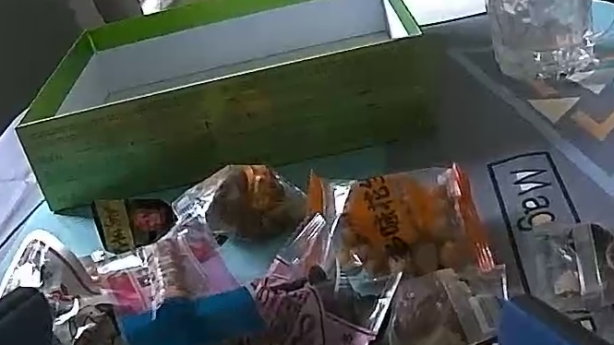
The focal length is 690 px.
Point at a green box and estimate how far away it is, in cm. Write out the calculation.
Location: (312, 66)
Edges: (18, 132), (426, 40)
Size in the image = sqrt((426 - 18)^2 + (132 - 40)^2) = 418 px
Actual size ≈ 26.3 cm
Depth = focal length * actual size / size in the image = 690 * 26.3 / 418 = 43.4 cm
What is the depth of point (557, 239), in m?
0.291
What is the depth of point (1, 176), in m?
0.525
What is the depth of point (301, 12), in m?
0.583
